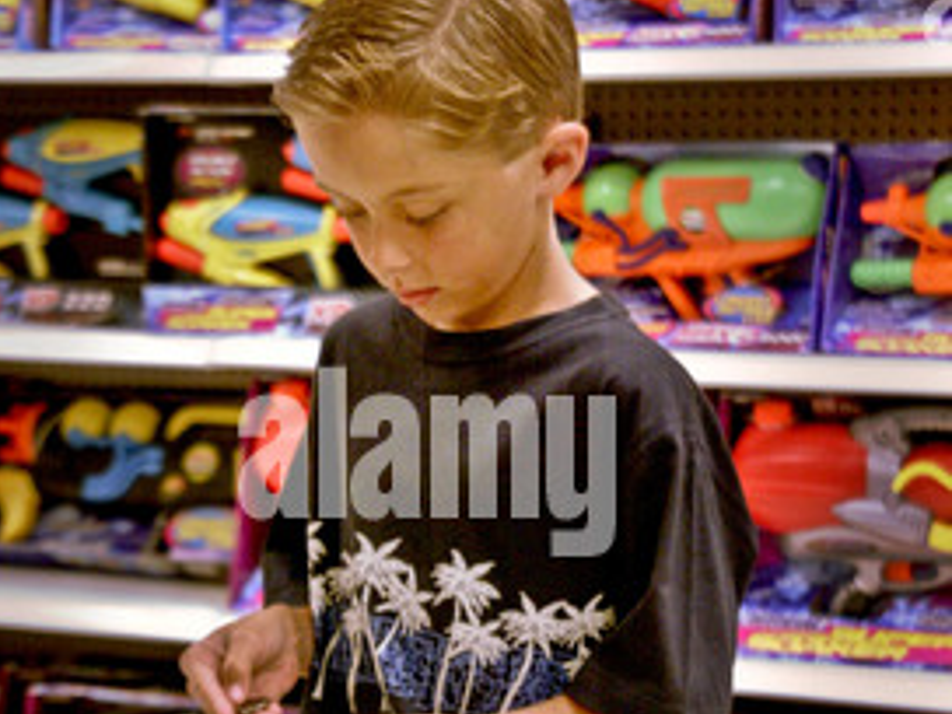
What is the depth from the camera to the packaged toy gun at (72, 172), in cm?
277.3
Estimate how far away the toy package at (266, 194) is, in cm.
264.1
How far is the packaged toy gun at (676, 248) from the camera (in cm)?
237.3
